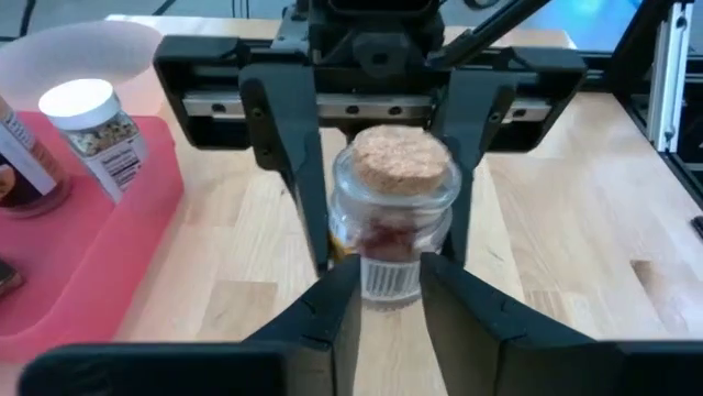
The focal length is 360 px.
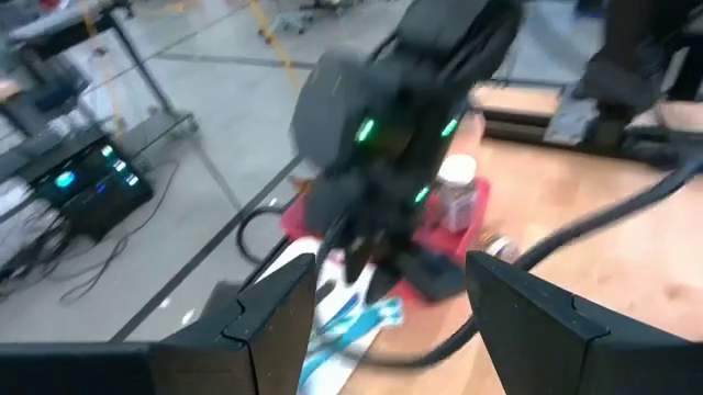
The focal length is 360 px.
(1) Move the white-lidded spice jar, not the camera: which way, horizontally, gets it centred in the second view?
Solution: left
